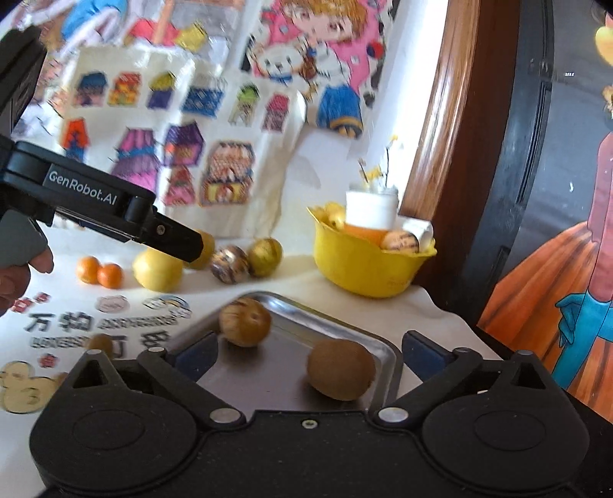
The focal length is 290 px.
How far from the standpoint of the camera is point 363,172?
18.93 inches

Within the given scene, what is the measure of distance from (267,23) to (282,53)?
2.30 inches

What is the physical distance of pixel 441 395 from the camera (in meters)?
0.063

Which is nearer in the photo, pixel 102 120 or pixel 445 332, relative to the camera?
pixel 102 120

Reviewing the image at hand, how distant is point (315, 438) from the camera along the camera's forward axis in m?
0.050

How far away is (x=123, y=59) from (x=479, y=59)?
1.934 feet

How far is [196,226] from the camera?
408 mm

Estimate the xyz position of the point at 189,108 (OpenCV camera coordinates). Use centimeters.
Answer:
(-16.4, -21.4, 32.6)

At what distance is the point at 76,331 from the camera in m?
0.213

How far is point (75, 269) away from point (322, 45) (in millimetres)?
507

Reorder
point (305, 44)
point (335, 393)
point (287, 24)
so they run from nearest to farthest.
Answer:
point (335, 393), point (287, 24), point (305, 44)

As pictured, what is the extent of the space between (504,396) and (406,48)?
0.629 metres

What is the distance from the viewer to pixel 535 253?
49.0 centimetres

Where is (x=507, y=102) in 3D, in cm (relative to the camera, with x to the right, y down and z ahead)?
(46.0, -37.9, 47.1)

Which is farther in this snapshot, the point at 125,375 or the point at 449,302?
the point at 449,302

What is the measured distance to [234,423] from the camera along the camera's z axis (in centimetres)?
5.3

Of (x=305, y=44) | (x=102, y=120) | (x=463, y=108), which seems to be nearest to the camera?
(x=102, y=120)

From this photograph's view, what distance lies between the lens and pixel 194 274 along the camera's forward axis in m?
0.381

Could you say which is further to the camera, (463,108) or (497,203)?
(497,203)

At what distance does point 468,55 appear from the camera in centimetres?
36.2

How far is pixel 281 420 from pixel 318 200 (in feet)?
1.590

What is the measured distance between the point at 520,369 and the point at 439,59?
580mm

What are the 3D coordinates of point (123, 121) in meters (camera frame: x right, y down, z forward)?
(-0.246, -0.190, 0.286)
